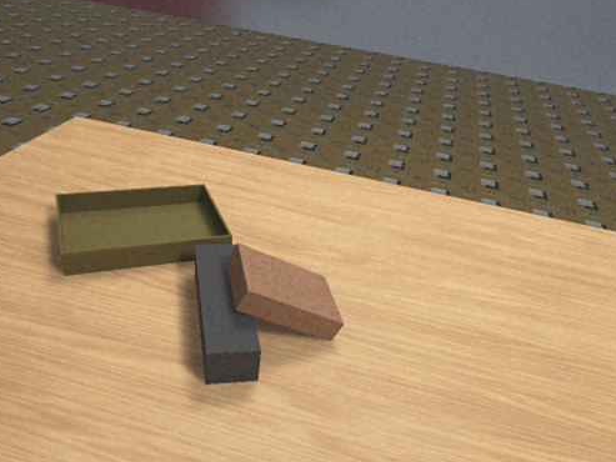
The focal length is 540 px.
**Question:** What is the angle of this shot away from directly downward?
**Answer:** about 60 degrees

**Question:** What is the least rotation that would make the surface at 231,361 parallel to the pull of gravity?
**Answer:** about 0 degrees

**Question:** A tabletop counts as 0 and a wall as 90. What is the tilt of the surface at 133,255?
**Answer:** about 90 degrees

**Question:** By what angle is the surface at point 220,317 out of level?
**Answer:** about 0 degrees

